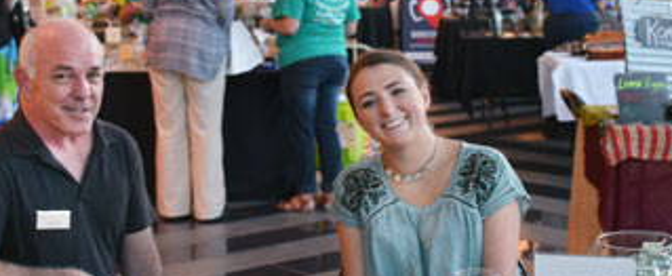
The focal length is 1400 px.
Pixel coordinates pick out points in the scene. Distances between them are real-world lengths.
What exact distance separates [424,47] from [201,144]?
814 cm

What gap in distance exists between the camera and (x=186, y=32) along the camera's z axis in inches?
255

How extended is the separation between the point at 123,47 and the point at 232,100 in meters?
0.62

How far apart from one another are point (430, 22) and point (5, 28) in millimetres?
8000

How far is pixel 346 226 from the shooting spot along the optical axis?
2.90 m

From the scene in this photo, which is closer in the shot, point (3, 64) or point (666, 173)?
point (666, 173)

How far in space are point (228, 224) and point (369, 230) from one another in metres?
3.87

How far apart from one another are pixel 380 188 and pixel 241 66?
398 centimetres

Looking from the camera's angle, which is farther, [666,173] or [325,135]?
[325,135]

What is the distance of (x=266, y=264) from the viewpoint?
577cm

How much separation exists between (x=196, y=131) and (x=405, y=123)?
3.90 metres

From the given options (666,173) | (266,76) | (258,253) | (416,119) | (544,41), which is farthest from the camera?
(544,41)

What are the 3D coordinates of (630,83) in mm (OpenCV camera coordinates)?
(1006, -186, 4837)

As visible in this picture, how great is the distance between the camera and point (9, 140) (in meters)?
2.89

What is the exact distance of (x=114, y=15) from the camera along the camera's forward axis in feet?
25.3

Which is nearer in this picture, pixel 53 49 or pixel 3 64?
pixel 53 49

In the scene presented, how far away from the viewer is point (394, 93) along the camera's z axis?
2.87m

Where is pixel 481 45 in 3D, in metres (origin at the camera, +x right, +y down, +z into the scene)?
(1.05, -0.67, 10.19)

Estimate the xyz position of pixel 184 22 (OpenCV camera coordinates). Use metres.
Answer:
(-0.70, -0.54, 6.47)

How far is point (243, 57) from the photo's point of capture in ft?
22.4

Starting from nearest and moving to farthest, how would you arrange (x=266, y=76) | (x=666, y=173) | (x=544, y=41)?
(x=666, y=173) → (x=266, y=76) → (x=544, y=41)

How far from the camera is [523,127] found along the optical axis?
1024 cm

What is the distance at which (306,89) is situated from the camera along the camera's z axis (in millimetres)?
6801
